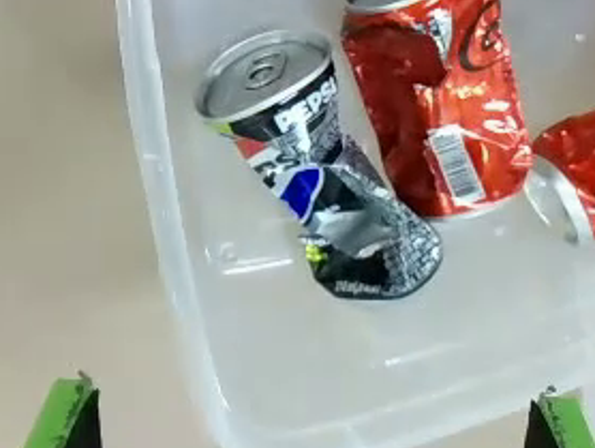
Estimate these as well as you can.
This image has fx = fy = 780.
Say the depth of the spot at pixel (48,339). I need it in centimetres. ~40.6 cm
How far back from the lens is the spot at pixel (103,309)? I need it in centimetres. ~41.2 cm
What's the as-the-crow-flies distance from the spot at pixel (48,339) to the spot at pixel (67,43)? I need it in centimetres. ~15.9 cm
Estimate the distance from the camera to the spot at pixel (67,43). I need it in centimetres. ~36.5 cm
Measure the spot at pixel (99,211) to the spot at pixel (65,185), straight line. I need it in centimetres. ~2.3 cm
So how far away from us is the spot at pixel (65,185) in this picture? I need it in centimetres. ~38.5 cm
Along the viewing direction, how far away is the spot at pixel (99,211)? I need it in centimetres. ~39.6 cm
